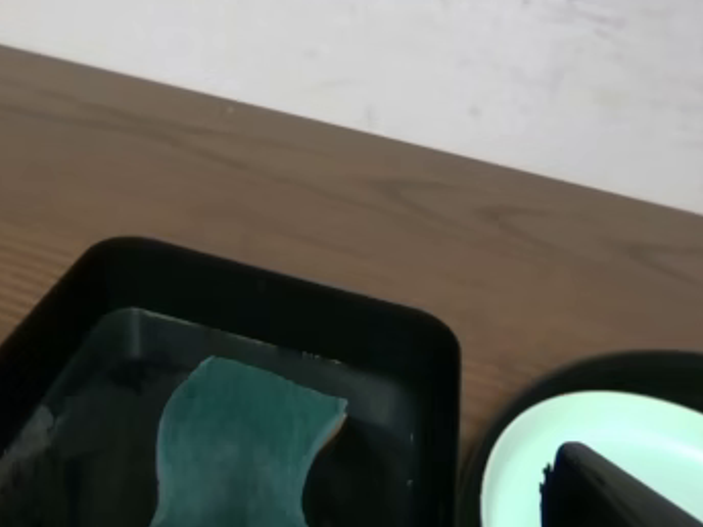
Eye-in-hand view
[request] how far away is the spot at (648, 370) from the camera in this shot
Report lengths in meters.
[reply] 0.377 m.
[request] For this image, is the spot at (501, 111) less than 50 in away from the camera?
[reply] Yes.
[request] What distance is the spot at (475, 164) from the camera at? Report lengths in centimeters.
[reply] 59.3 cm.
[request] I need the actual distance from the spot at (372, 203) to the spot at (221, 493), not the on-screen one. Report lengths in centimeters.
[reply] 29.9 cm.
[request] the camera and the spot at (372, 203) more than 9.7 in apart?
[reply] Yes.
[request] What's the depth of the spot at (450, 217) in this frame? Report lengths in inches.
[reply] 19.9 in.
